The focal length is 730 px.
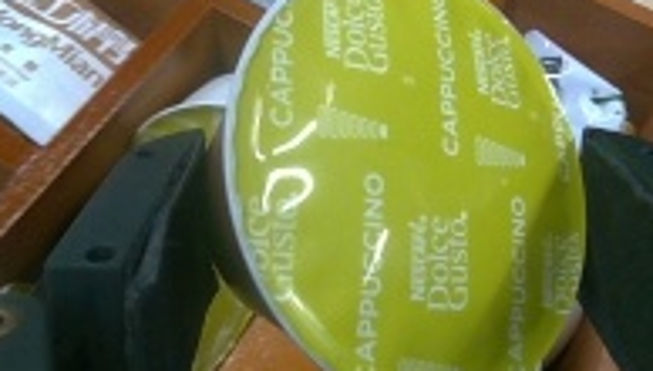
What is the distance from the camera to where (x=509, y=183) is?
9.5cm

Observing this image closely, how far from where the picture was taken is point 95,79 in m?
0.19

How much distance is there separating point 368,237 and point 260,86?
0.074 feet

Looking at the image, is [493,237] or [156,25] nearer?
[493,237]

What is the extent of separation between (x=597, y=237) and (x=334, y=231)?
0.03m

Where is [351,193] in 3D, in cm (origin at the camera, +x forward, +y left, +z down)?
(8.9, -0.3, 0.1)

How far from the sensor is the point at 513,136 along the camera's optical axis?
0.10 m

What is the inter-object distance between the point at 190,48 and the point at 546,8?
0.343 feet

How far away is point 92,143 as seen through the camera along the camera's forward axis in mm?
165

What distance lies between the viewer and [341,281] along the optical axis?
0.285 feet

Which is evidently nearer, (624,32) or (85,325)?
(85,325)

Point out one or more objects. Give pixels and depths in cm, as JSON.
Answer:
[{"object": "wooden tea box", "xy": [637, 52], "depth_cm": 20.8}]

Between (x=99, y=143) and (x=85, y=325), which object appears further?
(x=99, y=143)

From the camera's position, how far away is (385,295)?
0.09 meters

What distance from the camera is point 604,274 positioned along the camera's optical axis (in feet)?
0.30

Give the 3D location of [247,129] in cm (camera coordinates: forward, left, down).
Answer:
(8.8, 1.0, -0.7)

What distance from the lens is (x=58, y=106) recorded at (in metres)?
0.18
